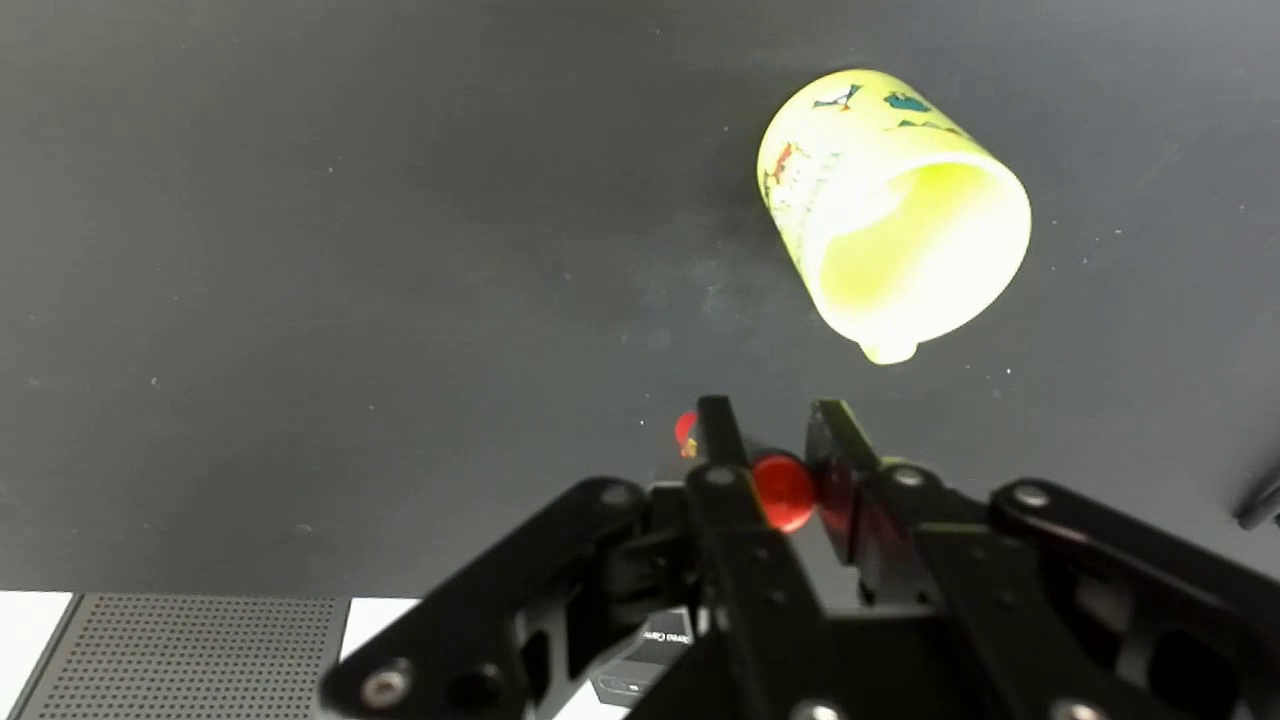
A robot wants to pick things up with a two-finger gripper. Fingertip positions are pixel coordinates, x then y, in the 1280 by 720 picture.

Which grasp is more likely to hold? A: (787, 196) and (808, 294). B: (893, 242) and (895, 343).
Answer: B

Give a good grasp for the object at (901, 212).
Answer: [[773, 236], [987, 124]]

